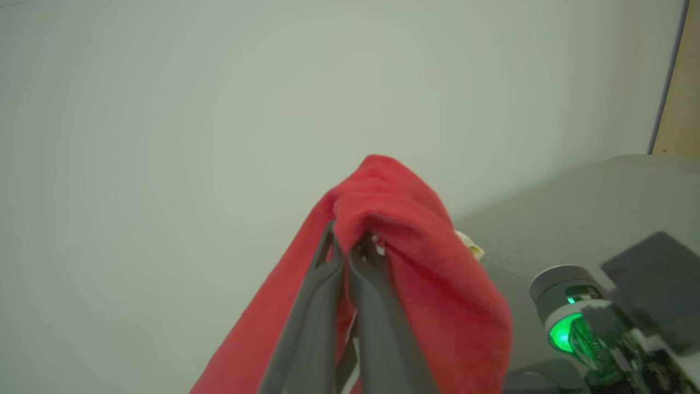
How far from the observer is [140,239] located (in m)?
0.455

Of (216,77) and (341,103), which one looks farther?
(341,103)

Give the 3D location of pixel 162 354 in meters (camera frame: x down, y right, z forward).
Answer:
(0.332, -0.375, 0.521)

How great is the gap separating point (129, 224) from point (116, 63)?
255mm

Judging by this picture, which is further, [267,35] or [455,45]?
[455,45]

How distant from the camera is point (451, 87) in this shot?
652 mm

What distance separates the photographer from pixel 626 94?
41.85 inches

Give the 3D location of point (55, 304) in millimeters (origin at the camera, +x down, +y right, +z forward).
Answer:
(192, -492, 419)

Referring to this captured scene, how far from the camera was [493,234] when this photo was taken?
56.1 centimetres

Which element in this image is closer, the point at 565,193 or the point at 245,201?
the point at 245,201

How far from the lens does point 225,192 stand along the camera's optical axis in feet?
1.631

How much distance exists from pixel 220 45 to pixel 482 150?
68.7 centimetres

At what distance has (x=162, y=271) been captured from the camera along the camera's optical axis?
483 mm

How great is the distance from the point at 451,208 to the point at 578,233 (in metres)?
0.305

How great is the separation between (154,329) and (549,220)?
2.746ft

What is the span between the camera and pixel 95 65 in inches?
14.64

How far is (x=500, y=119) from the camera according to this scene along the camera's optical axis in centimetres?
75.3
